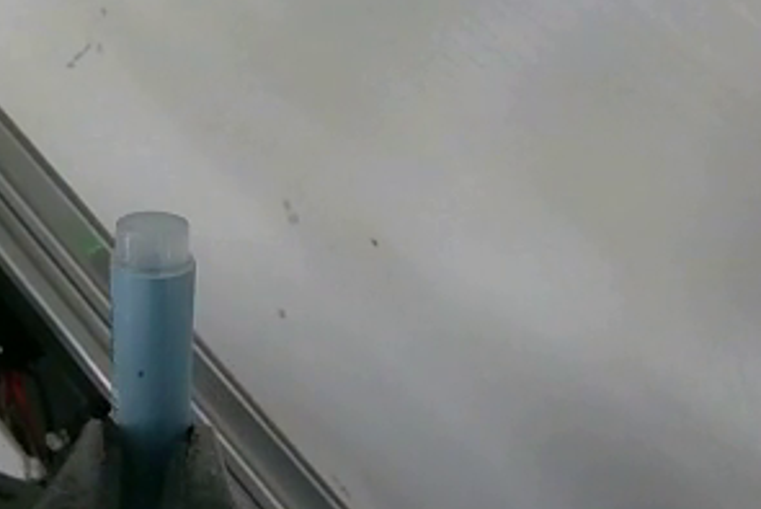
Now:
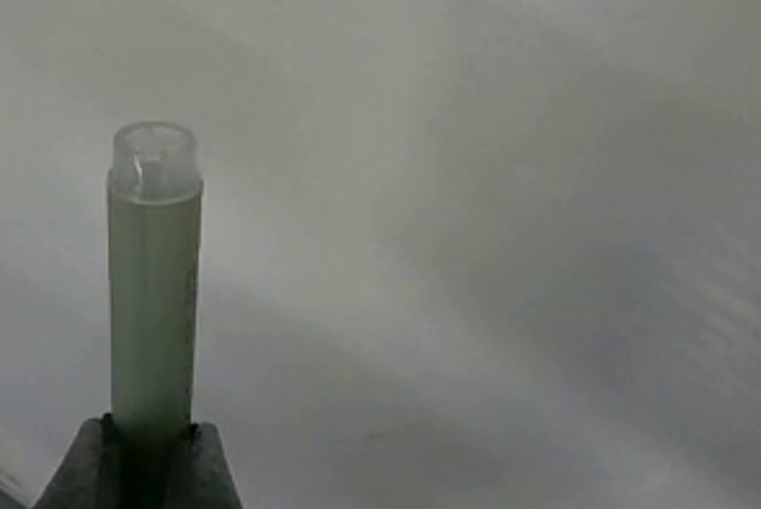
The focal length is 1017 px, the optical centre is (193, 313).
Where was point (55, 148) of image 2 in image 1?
[468, 206]
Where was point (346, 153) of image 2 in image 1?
[754, 263]
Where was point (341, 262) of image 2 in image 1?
[723, 361]
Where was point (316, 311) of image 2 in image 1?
[685, 401]
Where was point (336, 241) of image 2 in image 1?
[723, 341]
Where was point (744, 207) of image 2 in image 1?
out of view
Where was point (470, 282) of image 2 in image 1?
out of view
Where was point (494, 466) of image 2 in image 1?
out of view
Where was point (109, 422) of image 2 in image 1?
on the gripper
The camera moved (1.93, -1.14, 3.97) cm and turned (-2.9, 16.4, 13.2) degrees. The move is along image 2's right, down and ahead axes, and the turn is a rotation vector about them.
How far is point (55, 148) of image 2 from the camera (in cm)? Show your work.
In image 1: (468, 206)
Lens distortion: small
Without the rotation = (468, 206) rotated by (2.9, -16.4, -13.2) degrees = (137, 132)
Shift in x = 137 - 55 = 82 px
Pixels from centre = 137 - 193 = -56 px
Depth = (focal length · move right - pixels from centre · move ahead) / shift = (1017 · 1.93 - (-56) · 3.97) / 82 = (1962.81 - (-222.32)) / 82 = 2185.13 / 82 = 26.6 cm
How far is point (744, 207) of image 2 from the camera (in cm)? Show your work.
In image 1: out of view, so can't triangulate
Estimated depth ≈ 18.7 cm
